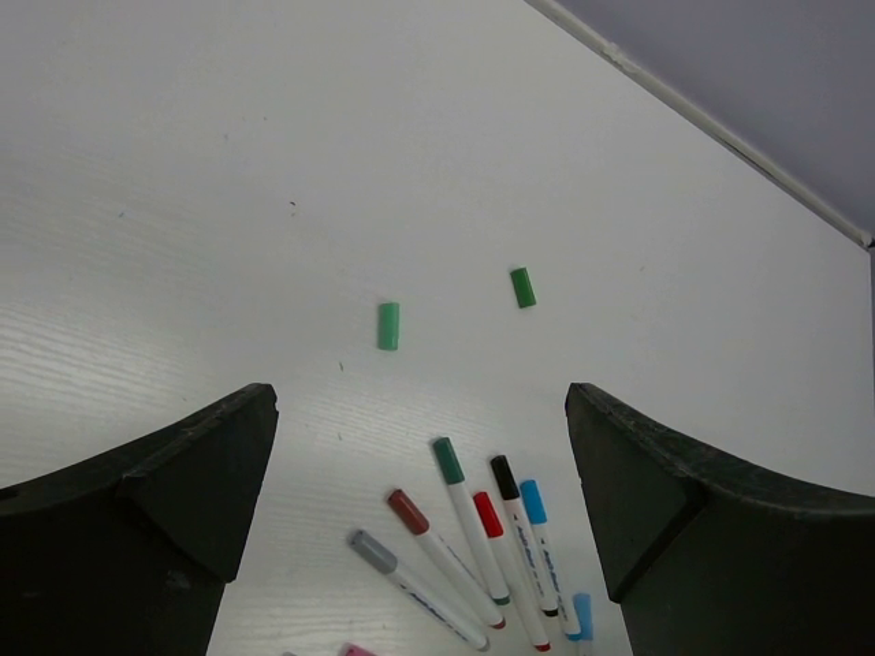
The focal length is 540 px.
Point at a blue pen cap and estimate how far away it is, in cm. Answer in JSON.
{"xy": [529, 492], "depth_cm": 39.1}
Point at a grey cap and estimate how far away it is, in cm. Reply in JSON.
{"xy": [365, 545], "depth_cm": 32.0}
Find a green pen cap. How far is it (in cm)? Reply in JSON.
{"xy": [442, 447], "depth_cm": 35.8}
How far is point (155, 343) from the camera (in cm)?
28.5
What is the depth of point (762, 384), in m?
0.56
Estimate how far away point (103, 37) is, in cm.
29.3
